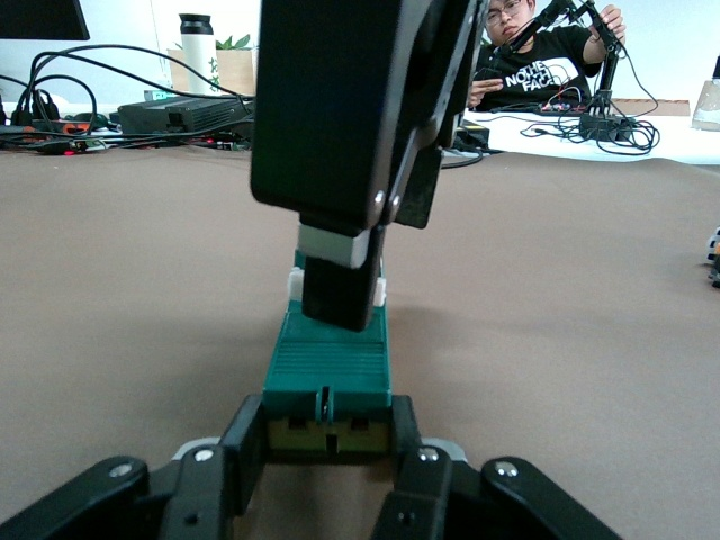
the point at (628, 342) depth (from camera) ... 22 centimeters
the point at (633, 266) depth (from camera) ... 30 centimeters
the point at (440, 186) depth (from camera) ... 48 centimeters
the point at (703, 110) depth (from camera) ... 95 centimeters
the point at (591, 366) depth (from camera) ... 20 centimeters
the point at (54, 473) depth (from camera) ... 15 centimeters
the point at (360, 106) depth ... 10 centimeters
